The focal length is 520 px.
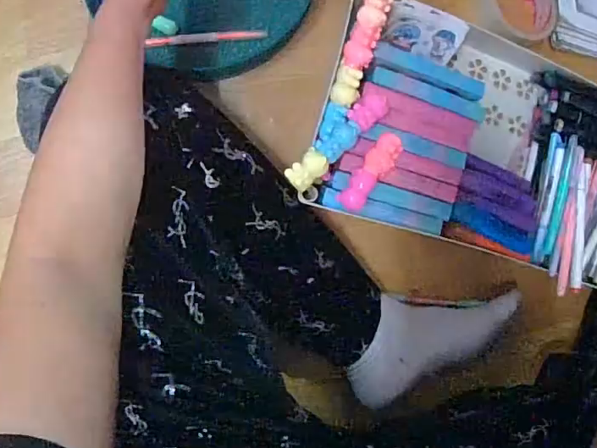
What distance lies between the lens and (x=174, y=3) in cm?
50.3

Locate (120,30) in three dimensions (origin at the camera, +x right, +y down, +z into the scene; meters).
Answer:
(-0.125, -0.140, 0.339)

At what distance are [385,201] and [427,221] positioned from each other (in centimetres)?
4.9

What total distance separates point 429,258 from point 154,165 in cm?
33.6

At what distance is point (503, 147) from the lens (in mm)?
572

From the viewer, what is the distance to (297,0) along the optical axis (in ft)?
1.712

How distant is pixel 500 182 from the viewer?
521 mm

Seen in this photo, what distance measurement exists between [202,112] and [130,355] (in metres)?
0.205

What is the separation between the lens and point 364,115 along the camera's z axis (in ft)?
1.520

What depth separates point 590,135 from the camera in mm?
514

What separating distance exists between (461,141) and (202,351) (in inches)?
13.18

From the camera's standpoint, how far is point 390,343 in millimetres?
513

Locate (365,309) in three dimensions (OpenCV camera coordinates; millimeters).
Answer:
(67, 84, 509)

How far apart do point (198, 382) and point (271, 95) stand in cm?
29.9

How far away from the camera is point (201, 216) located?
1.324 feet

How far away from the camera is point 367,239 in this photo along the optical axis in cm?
56.0

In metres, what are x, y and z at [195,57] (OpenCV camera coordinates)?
(-0.106, -0.174, 0.515)
